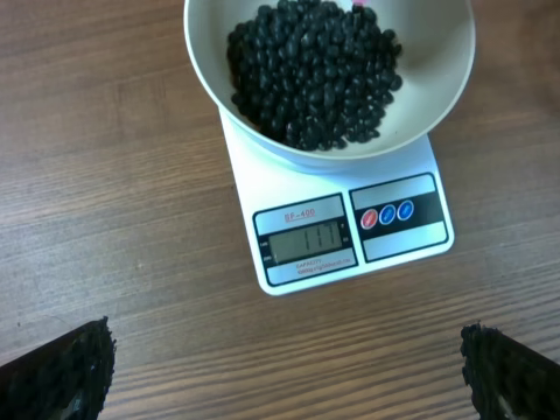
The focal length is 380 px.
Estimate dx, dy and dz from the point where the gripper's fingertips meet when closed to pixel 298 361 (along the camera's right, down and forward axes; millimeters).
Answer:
(10, 78, 184)

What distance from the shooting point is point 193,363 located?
0.277 meters

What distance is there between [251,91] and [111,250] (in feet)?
0.516

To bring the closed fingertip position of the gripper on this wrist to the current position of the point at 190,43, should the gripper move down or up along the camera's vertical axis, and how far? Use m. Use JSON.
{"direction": "up", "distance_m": 0.124}

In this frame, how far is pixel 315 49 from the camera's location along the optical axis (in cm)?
26.3

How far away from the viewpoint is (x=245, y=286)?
287 millimetres

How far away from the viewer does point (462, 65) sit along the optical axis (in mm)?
215

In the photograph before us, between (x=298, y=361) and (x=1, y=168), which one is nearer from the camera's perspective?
(x=298, y=361)

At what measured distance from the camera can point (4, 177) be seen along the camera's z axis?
298mm

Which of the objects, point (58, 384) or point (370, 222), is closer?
point (58, 384)

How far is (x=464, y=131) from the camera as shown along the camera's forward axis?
31.4 cm

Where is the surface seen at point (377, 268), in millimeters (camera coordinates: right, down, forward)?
(72, 44, 277)

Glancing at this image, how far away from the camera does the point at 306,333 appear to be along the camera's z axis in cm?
28.2

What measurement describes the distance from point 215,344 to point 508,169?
27.6cm

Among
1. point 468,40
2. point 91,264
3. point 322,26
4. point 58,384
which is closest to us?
point 58,384

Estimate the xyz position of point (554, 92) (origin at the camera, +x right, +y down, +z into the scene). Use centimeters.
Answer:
(24.5, -10.5, 32.3)

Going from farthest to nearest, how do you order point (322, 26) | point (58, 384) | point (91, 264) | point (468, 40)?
point (91, 264) > point (322, 26) > point (468, 40) > point (58, 384)

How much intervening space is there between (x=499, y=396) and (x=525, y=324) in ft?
0.836

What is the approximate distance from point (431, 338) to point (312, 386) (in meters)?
0.098

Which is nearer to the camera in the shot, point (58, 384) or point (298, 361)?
point (58, 384)

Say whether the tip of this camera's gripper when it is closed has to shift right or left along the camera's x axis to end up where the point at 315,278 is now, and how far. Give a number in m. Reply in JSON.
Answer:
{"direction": "right", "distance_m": 0.022}

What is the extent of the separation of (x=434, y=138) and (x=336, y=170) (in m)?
0.099

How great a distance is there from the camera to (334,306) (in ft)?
0.940

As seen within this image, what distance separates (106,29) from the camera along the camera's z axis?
32.3 centimetres

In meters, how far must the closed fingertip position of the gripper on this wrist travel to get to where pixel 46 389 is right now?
0.053

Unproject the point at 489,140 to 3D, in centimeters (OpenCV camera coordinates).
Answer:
(17.9, -5.9, 31.3)

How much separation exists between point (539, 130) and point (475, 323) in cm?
17.7
